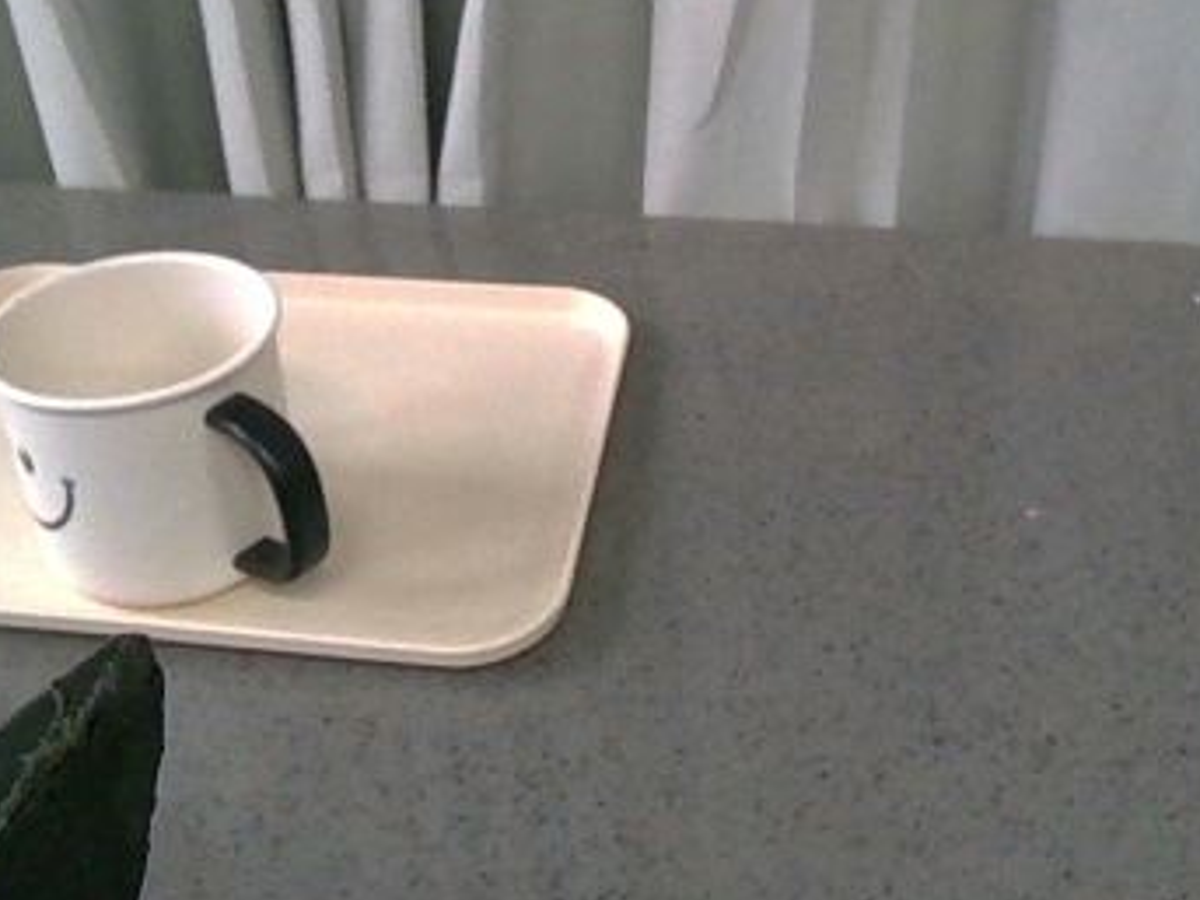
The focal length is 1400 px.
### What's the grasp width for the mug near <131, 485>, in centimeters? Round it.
9 cm

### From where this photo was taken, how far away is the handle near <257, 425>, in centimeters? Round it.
43 cm

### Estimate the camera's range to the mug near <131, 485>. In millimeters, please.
432 mm

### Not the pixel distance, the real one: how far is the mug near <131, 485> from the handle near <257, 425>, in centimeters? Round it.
4 cm

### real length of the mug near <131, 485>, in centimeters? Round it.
12 cm

